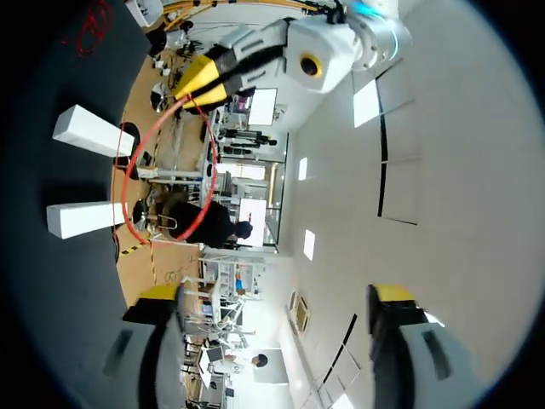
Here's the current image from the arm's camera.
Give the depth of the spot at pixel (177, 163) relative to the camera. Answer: 2.46 metres
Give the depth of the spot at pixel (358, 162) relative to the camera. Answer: 2.21 metres
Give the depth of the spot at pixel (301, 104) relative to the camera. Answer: 3.81 metres
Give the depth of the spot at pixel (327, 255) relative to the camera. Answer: 2.94 metres
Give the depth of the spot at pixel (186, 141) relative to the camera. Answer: 2.78 metres
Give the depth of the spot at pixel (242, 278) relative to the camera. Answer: 4.59 metres
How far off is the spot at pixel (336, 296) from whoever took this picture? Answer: 2.40 metres
